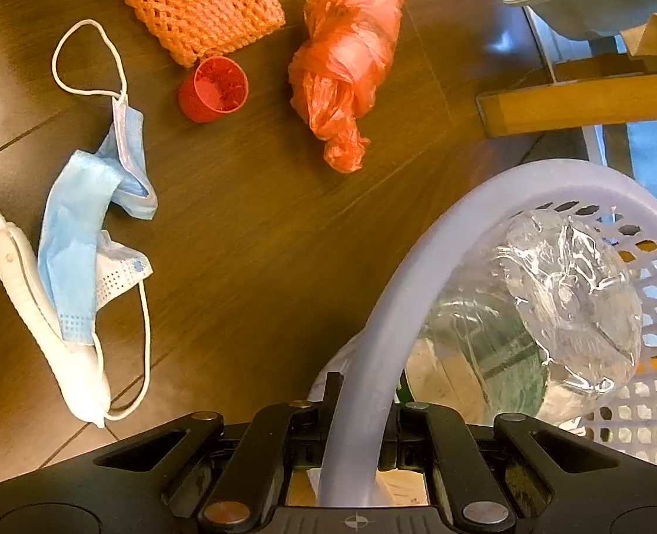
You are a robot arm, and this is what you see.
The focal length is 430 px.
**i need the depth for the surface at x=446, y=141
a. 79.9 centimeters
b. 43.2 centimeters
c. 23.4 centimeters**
b. 43.2 centimeters

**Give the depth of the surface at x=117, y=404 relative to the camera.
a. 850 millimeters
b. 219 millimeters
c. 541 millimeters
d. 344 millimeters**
b. 219 millimeters

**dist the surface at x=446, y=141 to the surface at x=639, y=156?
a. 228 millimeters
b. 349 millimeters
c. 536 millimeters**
c. 536 millimeters

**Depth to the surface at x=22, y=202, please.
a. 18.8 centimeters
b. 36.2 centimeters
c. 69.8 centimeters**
a. 18.8 centimeters

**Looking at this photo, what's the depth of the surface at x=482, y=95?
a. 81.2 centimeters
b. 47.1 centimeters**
b. 47.1 centimeters

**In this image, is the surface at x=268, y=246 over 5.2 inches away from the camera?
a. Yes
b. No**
a. Yes

